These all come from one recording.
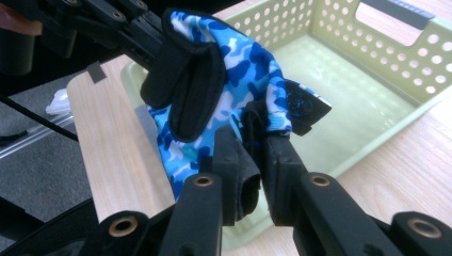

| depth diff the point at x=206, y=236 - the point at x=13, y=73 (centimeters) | -12 |
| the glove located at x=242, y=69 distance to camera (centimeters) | 11 |
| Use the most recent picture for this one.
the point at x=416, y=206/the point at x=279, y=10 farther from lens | point at x=279, y=10 |
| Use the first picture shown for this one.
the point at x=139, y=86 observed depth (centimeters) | 24 |
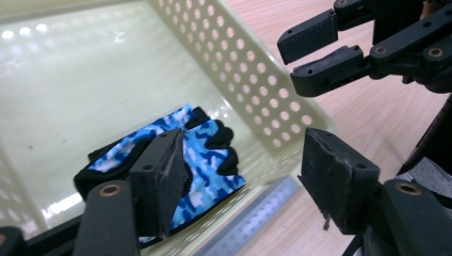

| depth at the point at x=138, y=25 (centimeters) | 27 |
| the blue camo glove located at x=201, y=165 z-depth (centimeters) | 20 |
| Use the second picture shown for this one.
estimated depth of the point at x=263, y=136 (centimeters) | 24 |
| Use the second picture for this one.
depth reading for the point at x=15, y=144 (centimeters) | 18 |
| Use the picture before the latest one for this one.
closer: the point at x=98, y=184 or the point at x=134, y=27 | point at x=134, y=27 |
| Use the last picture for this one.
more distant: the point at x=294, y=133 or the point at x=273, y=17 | point at x=273, y=17 |
